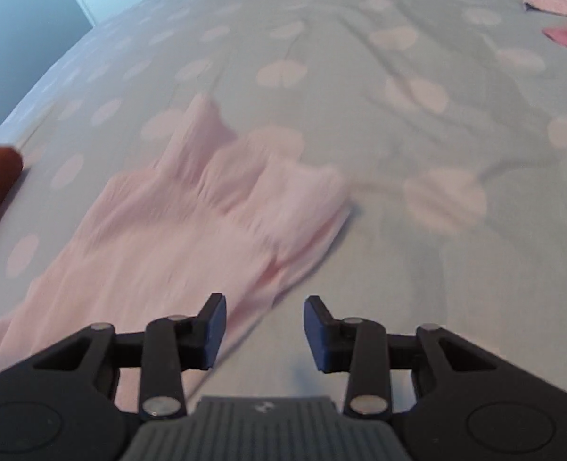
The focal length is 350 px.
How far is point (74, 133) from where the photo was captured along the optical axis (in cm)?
54.9

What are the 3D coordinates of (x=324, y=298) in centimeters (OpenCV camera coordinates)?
(3.0, 4.9, 25.0)

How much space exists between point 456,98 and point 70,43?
253.6 centimetres

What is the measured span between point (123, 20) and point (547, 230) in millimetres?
1390

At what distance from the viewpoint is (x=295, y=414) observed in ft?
0.181

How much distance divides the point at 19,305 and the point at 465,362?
0.440 m

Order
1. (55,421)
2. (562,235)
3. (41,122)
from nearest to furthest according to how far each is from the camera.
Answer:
(55,421)
(562,235)
(41,122)

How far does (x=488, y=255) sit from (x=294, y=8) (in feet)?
1.946

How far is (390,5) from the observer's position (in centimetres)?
49.9

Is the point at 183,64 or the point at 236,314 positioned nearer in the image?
the point at 236,314

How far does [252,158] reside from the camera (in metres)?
0.313

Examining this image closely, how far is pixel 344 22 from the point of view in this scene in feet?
1.630

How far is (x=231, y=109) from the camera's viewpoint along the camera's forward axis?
426mm

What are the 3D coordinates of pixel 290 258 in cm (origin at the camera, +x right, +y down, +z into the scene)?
(0.5, 2.1, 27.0)

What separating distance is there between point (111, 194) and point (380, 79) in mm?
320

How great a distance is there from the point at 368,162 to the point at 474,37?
29.5 cm

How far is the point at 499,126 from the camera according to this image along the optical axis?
290 mm

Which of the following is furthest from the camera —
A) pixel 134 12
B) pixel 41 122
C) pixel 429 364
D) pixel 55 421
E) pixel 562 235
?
pixel 134 12

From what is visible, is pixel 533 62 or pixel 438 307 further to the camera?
pixel 533 62

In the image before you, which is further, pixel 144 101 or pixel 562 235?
pixel 144 101

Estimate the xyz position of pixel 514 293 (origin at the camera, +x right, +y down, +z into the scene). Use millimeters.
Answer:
(161, 45, 206)

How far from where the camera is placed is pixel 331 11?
0.538 m

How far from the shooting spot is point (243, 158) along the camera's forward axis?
1.008ft
